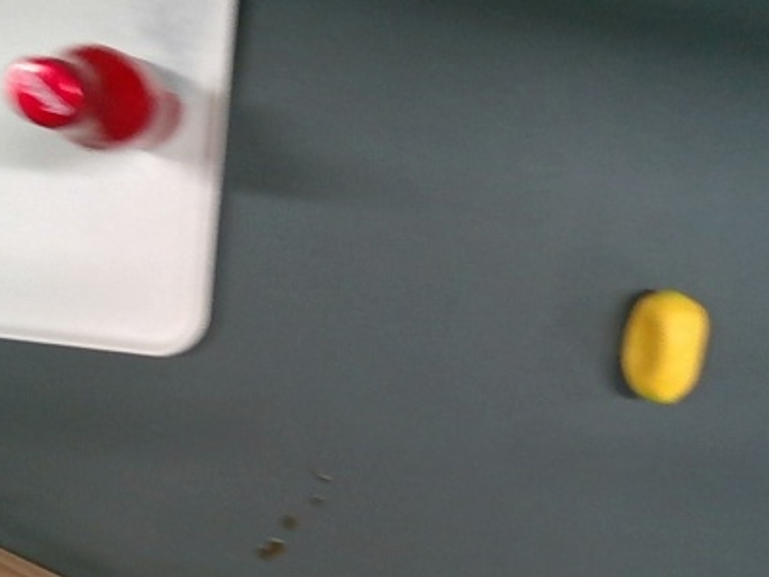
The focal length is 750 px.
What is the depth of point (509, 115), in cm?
50.2
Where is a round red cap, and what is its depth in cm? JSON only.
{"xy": [45, 92], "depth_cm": 31.2}
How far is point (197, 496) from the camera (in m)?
0.561
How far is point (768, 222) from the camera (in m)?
0.544
